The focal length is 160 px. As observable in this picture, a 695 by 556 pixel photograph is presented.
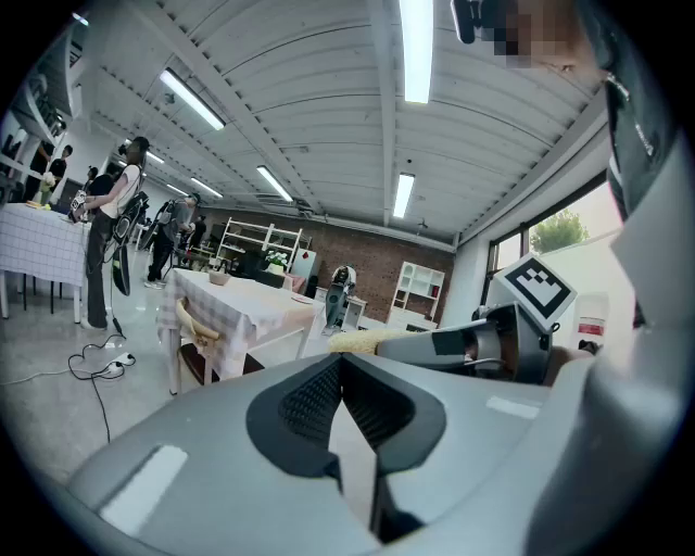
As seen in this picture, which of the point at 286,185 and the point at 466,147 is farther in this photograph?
the point at 286,185

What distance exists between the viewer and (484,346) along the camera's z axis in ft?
0.344

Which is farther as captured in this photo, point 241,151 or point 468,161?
point 241,151

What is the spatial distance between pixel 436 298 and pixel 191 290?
4149 mm

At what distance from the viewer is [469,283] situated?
267.4cm

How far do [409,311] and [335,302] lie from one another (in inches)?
67.69

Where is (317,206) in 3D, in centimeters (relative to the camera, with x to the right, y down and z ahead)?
(-66.1, -187.0, 421.5)

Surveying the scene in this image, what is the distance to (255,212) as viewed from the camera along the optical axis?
5.093m

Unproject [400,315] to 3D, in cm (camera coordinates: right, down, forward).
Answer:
(127.9, 88.0, 343.0)

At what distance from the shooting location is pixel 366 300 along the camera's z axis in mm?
4047

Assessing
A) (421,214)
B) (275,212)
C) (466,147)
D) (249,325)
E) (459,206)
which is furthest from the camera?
(275,212)

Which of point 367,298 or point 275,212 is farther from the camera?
point 275,212

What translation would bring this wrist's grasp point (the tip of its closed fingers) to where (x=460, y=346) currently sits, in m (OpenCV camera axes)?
(0.089, 0.005, 0.000)

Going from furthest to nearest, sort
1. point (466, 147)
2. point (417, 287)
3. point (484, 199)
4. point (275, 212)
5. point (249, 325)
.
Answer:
point (275, 212) → point (417, 287) → point (484, 199) → point (466, 147) → point (249, 325)

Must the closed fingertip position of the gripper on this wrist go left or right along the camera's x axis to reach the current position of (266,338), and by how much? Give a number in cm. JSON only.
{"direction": "left", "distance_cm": 36.3}

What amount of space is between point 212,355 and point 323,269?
12.955 feet

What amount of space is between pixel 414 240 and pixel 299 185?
2.963m

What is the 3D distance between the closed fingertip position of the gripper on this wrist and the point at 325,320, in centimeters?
117.3

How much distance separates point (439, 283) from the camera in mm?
3548

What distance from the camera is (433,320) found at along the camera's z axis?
358.6 cm

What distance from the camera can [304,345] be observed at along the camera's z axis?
1137 millimetres

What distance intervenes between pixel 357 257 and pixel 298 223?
6.947ft

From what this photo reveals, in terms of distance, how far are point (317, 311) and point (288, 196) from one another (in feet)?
10.455

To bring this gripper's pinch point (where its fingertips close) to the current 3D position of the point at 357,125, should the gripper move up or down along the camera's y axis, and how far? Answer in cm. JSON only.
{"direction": "up", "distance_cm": 193.5}

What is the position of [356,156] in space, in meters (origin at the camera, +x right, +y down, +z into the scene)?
(0.227, -1.834, 2.192)

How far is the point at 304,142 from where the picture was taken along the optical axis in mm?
2122

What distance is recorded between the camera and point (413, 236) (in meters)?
3.662
